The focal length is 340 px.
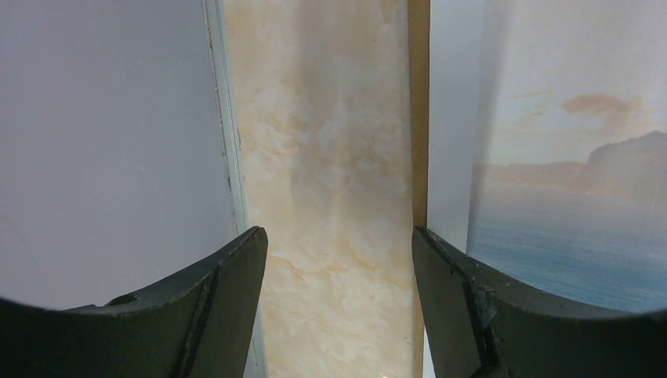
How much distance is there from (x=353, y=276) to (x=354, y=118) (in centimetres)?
8.5

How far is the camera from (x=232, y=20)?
6.28 inches

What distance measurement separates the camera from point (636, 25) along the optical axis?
0.10 metres

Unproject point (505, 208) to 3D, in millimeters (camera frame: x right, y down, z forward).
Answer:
(65, 8, 133)

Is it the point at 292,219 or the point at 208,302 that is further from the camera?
the point at 292,219

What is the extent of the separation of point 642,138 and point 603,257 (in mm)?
45

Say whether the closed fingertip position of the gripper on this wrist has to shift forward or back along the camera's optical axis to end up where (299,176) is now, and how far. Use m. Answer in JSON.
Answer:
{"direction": "forward", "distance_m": 0.026}

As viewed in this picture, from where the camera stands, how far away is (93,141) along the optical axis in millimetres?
175

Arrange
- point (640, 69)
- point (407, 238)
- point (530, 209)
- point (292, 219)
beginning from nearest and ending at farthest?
1. point (640, 69)
2. point (530, 209)
3. point (407, 238)
4. point (292, 219)

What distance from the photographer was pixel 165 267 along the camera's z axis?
0.773 feet

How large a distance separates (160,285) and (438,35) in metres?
0.12

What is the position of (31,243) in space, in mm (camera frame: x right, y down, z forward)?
(-146, 26, 159)

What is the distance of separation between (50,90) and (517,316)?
7.91 inches

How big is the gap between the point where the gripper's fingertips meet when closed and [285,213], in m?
0.05

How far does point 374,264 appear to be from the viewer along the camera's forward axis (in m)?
0.17

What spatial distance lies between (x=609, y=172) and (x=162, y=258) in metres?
0.25

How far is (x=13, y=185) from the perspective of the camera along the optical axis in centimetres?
14.9

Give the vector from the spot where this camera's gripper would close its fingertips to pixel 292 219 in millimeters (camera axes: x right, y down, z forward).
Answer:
(-26, -3, 40)

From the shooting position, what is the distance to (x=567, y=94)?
110mm

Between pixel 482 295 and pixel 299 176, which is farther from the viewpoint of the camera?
pixel 299 176

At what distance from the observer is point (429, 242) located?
0.393ft

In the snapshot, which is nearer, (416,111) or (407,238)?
(416,111)

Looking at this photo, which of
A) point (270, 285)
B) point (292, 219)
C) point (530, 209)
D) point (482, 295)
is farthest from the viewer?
point (270, 285)

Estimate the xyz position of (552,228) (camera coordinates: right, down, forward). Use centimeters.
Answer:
(8.1, 1.5, 12.7)

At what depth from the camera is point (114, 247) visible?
198mm

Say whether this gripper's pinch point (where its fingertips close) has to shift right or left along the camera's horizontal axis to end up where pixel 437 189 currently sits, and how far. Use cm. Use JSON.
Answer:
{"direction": "right", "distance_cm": 4.1}
